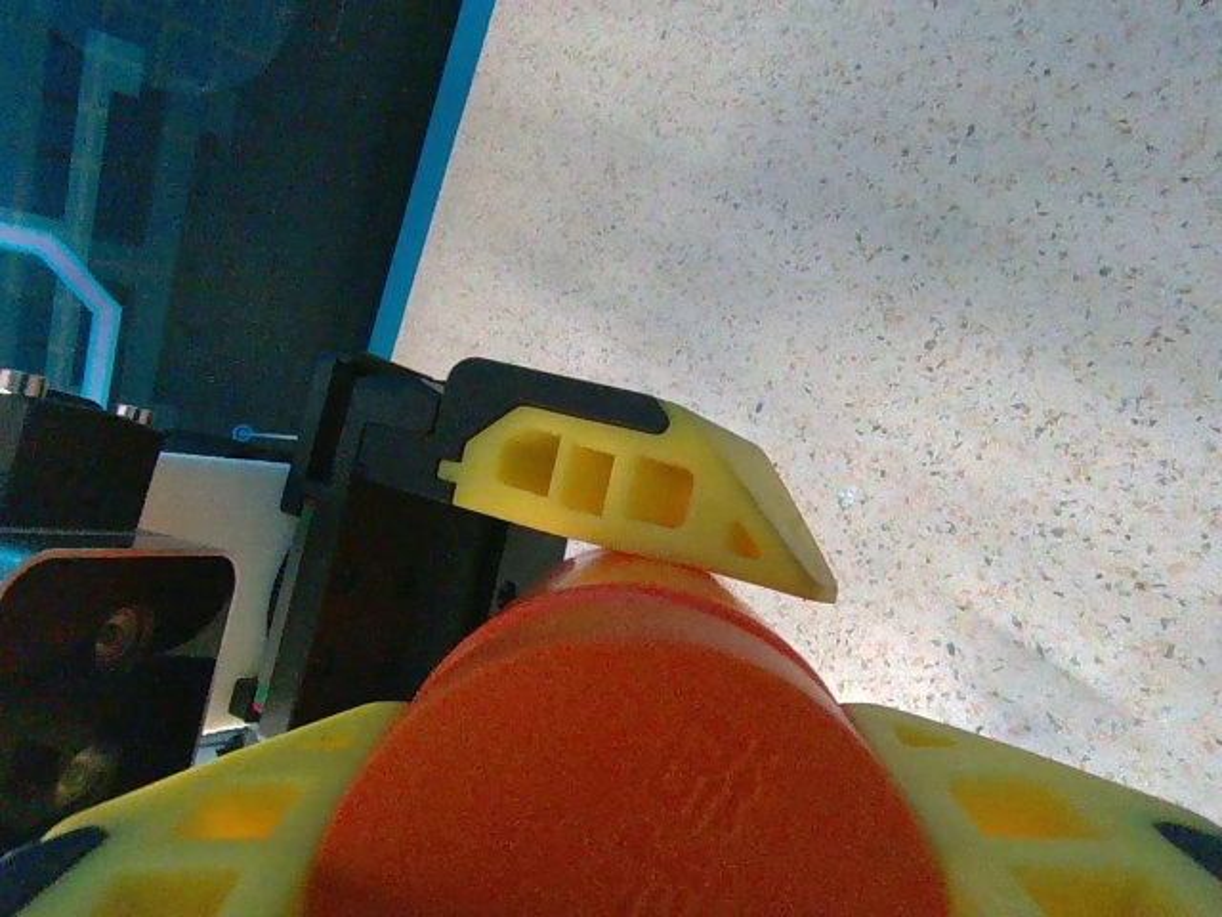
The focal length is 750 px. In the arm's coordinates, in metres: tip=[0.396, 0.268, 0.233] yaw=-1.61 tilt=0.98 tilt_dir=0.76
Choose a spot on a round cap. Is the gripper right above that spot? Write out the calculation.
Round cap: pixel (631, 784)
Where the gripper would land: (1120, 643)
Error right in the image ≈ 0.028 m, ignoring height (the point only appears left of the landing spot because of the viewpoint)
Error up in the image ≈ 0.005 m, ignoring height (the point only appears below the landing spot because of the viewpoint)
Image right, in the arm's axes = (cos(yaw), sin(yaw)) = (cos(-1.61), sin(-1.61)) = (-0.039, -0.999)
Image up, in the arm's axes = (-sin(yaw), cos(yaw)) = (0.999, -0.039)
Move = error right × image right + error up × image up = 0.028 × (-0.039, -0.999) + 0.005 × (0.999, -0.039) = (0.004, -0.028) m
New position = tip + move = (0.396, 0.268) + (0.004, -0.028) = (0.400, 0.240) m
Length of the move = √(0.004² + (-0.028)²) = 0.028 m
Lined up (within 0.02 m)? 0.028 ≥ 0.02, so no
